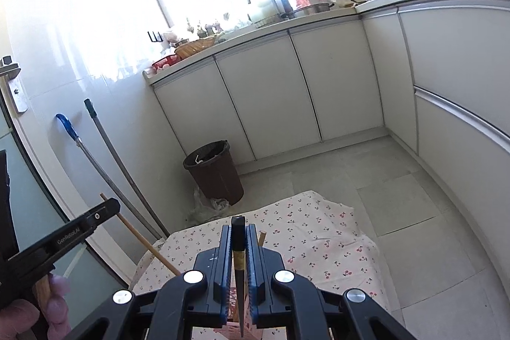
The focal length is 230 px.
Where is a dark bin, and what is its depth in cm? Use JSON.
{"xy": [215, 174], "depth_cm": 112.3}
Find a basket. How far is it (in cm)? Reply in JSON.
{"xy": [190, 49], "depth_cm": 114.9}
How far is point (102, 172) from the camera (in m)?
0.671
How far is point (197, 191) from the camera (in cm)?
122.7
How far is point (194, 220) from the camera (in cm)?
117.8
